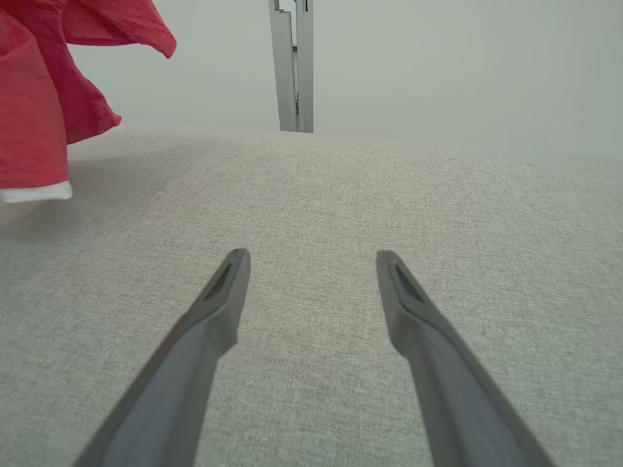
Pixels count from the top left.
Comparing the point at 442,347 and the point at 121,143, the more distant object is the point at 121,143.
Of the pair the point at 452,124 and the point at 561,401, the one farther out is the point at 452,124.
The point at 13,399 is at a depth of 14.6 centimetres.
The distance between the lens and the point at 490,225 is 23.7 centimetres.
